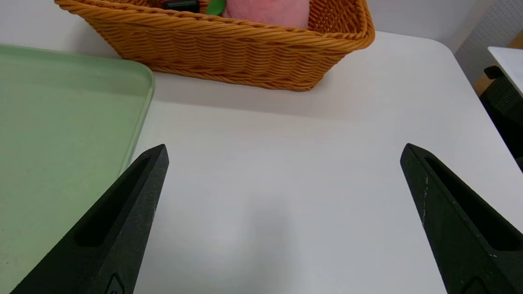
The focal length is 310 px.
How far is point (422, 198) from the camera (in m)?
0.113
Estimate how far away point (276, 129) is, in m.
0.326
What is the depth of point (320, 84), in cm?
38.6
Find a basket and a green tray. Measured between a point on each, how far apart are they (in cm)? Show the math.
Basket: pixel (228, 50), depth ≈ 30.4 cm
Green tray: pixel (50, 107), depth ≈ 29.7 cm
Offset across the image ≈ 18.2 cm
Depth offset = 30.4 - 29.7 = 0.7 cm
Total distance = √(offset across the image² + depth offset²) = √(18.2² + 0.7²) = 18.2 cm
